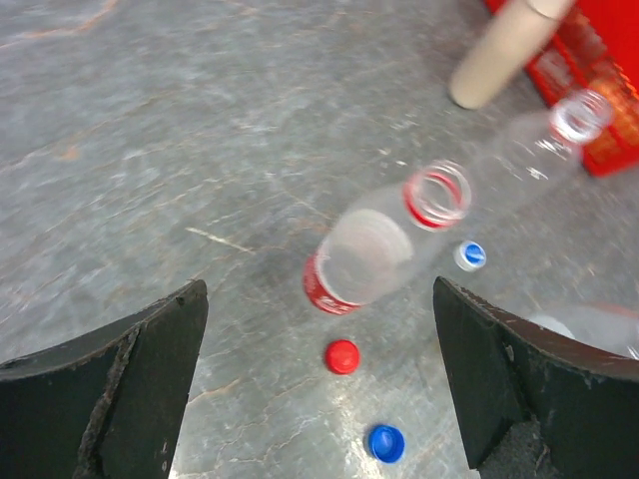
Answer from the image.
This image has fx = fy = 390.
For point column 141, row 179 versus point column 459, row 229, closer to the camera is point column 141, row 179.
For point column 495, row 184 versus point column 517, row 329, closer to the camera is point column 517, row 329.
For point column 210, row 56 versus point column 240, row 426, closer to the camera is point column 240, row 426.
